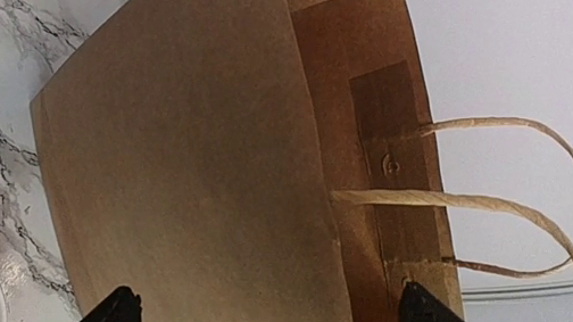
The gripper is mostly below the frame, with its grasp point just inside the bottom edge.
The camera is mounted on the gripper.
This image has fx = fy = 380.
In the wrist image, what vertical offset does the cardboard carrier seen at (251, 85) have from the end effector's pointing axis in m? Leave out the unit. Use signs: + is down. -0.041
How much more forward travel do the fingers need to be level with the cardboard carrier seen at (251, 85) in m? Leave out the unit. 0.054
lateral offset of the cardboard carrier seen at (251, 85) from the gripper fingers in m? Leave out the unit. Use signs: + is right. -0.005
